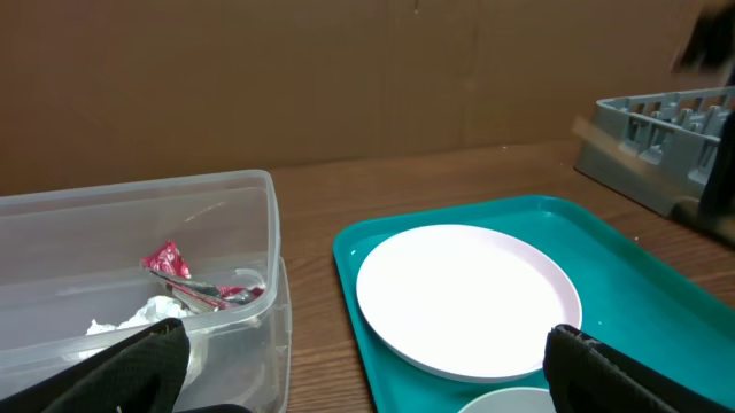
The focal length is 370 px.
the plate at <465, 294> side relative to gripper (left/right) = right
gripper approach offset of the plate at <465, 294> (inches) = 7.8
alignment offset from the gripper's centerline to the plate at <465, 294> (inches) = 3.5 right / 5.8 down
